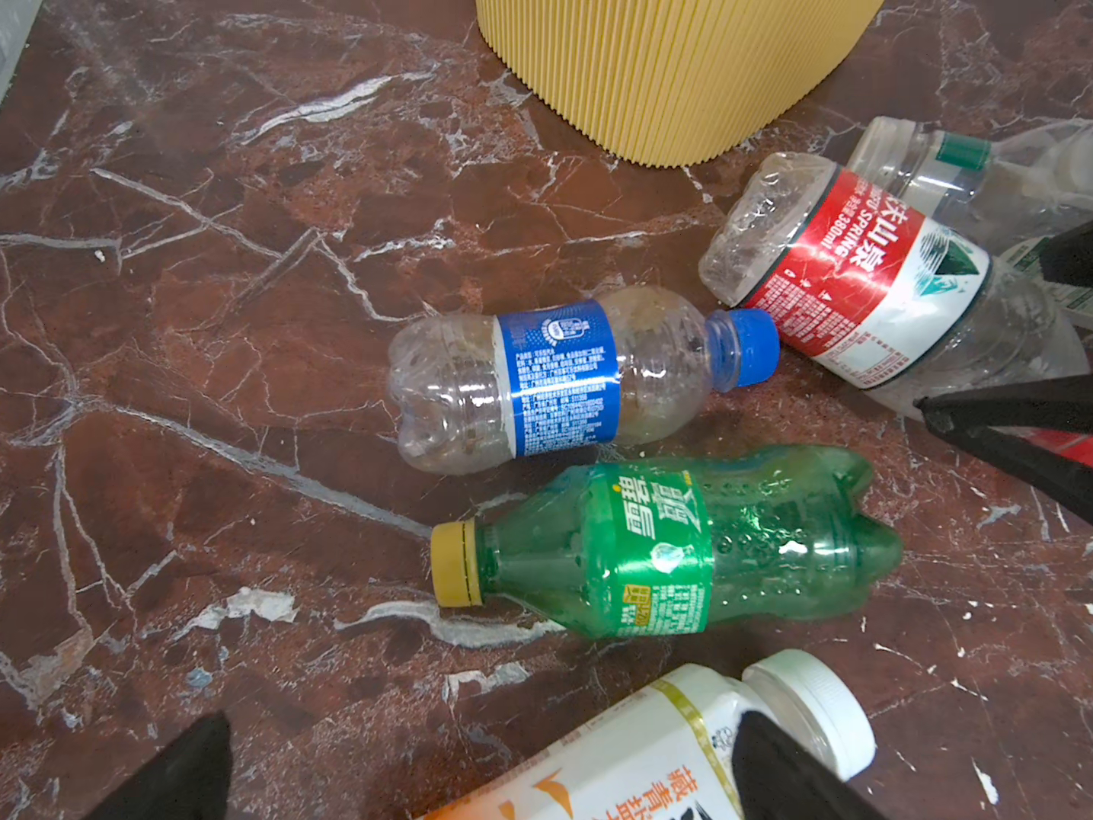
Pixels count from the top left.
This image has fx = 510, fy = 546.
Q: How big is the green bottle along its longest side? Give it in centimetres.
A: 15.4
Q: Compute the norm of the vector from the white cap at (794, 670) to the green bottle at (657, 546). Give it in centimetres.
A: 6.9
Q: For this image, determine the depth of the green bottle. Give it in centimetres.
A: 16.8
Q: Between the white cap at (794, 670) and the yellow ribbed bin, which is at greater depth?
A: yellow ribbed bin
